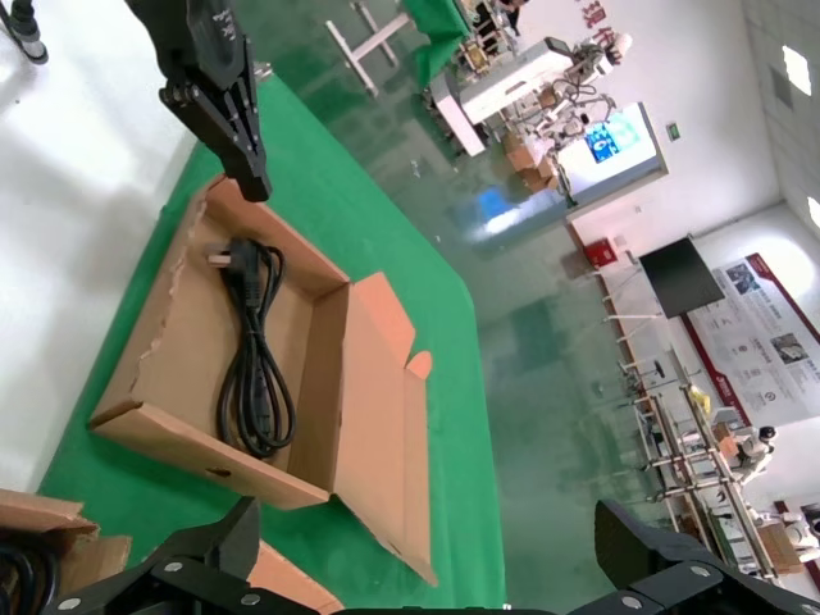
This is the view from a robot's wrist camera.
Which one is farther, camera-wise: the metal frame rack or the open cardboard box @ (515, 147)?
open cardboard box
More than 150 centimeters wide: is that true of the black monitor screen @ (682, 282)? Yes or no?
No
